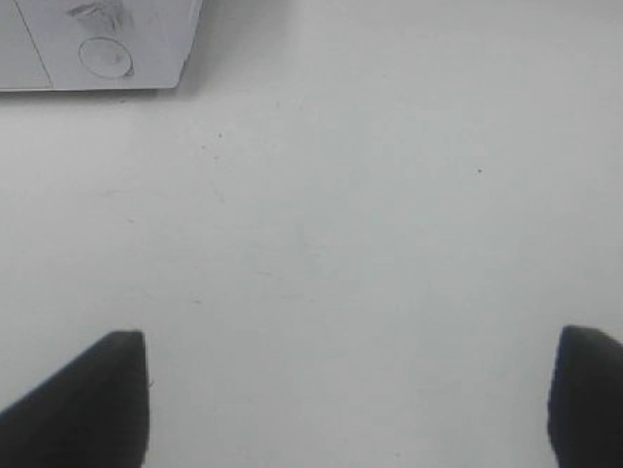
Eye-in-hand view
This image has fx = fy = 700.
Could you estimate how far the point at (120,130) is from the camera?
0.526 meters
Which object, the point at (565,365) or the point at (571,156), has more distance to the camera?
the point at (571,156)
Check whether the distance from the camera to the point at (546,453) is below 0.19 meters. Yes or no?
no
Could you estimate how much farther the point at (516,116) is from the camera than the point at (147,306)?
0.086 meters
